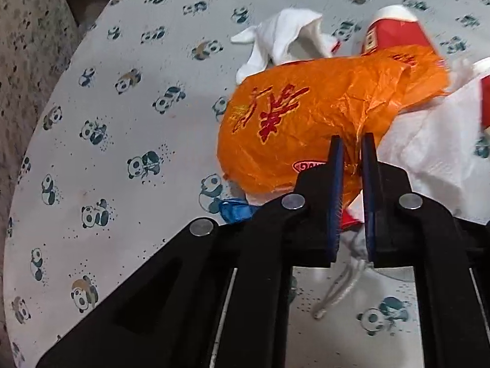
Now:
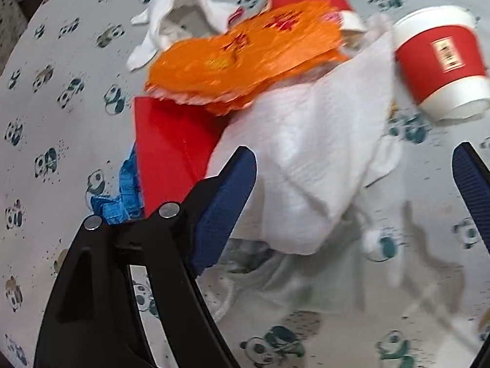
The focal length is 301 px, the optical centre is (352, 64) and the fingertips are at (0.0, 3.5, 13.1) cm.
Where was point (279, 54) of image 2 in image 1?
[410, 89]
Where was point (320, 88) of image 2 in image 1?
[436, 115]
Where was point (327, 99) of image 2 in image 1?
[442, 123]
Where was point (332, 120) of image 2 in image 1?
[447, 138]
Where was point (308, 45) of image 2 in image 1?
[431, 84]
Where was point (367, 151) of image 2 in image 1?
[466, 161]
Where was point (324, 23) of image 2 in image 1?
[439, 68]
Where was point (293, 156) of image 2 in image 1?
[422, 161]
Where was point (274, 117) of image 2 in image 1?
[405, 134]
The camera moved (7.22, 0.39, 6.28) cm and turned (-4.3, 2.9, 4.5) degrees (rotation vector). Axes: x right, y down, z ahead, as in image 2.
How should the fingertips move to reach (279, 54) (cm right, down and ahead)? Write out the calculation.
Same point in image 1: (410, 89)
Lens distortion: small
Without the rotation = (410, 89) rotated by (4.3, -2.9, -4.5) degrees = (395, 62)
Shift in x = 395 − 279 = 116 px
Pixels from centre = 395 − 352 = 43 px
Depth = (focal length × move right − pixels from centre × move ahead) / shift = (301 × 7.22 − 43 × 6.28) / 116 = (2173.22 − 270.04) / 116 = 1903.18 / 116 = 16.4 cm
Right of the camera = (x − centre x) × depth / focal length = (279 − 352) × 16.4 / 301 = -4.0 cm
Down from the camera = (y − centre y) × depth / focal length = (54 − 64) × 16.4 / 301 = -0.5 cm
From the fingertips = (right, down, depth) − fingertips = (-4.0, -0.5, 16.4) − (0.0, 3.5, 13.1) = (-4.0, -4.0, 3.3) cm
Is that point where the fingertips would close? no
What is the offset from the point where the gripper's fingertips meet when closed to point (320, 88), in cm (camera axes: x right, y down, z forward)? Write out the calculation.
Same point in image 1: (436, 115)
Lens distortion: small
Without the rotation = (436, 115) rotated by (4.3, -2.9, -4.5) degrees = (422, 86)
Shift in x = 422 − 320 = 102 px
Pixels from centre = 422 − 352 = 70 px
Depth = (focal length × move right − pixels from centre × move ahead) / shift = (301 × 7.22 − 70 × 6.28) / 102 = (2173.22 − 439.6) / 102 = 1733.62 / 102 = 17.0 cm
Right of the camera = (x − centre x) × depth / focal length = (320 − 352) × 17.0 / 301 = -1.8 cm
Down from the camera = (y − centre y) × depth / focal length = (88 − 64) × 17.0 / 301 = 1.4 cm
From the fingertips = (right, down, depth) − fingertips = (-1.8, 1.4, 17.0) − (0.0, 3.5, 13.1) = (-1.8, -2.1, 3.9) cm
Is that point where the fingertips would close? no
